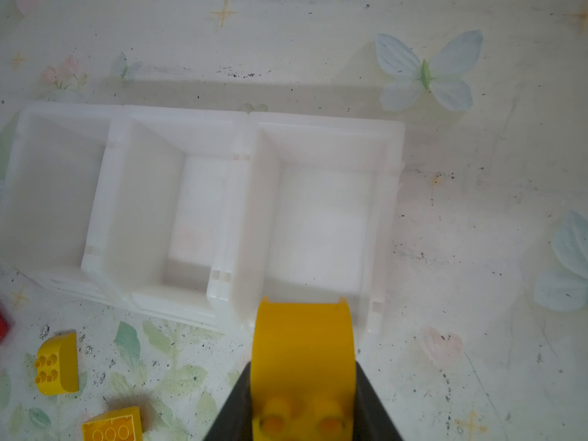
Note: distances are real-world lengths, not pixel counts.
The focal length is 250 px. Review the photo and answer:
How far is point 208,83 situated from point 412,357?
360mm

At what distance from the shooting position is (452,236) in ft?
0.749

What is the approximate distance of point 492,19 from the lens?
0.817 ft

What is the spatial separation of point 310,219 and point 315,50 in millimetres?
181

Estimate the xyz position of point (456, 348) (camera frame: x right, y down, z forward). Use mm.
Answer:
(149, 109, 215)

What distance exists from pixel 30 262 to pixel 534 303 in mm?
491

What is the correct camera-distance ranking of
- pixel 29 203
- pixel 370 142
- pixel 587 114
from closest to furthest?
pixel 370 142, pixel 587 114, pixel 29 203

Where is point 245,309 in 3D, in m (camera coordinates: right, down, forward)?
(-0.041, 0.072, 0.211)

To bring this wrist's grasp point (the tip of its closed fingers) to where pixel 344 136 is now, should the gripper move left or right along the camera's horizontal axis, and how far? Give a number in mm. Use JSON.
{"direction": "right", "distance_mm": 36}

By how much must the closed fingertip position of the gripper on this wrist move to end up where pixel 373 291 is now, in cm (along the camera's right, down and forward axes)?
(5.3, -0.9, 7.4)

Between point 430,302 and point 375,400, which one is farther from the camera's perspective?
point 430,302

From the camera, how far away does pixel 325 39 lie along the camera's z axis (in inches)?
11.25

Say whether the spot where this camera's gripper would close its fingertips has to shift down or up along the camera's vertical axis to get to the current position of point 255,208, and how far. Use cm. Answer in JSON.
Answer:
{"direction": "up", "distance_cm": 6.3}

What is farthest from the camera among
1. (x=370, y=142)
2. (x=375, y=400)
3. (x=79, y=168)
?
(x=79, y=168)

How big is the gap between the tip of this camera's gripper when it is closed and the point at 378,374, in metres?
0.176

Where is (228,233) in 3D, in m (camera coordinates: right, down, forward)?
(-0.050, 0.010, 0.191)

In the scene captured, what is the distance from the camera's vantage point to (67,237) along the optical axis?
0.298 metres

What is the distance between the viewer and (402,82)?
0.851 ft

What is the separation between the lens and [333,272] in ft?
0.806

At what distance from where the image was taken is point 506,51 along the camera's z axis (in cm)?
24.1

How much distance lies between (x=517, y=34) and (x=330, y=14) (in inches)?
7.45

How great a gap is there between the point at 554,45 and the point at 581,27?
2.7cm

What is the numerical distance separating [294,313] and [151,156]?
23.5cm

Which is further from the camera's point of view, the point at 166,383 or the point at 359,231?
the point at 166,383

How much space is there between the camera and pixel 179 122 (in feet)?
0.715

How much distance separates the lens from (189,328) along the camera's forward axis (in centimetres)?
27.4
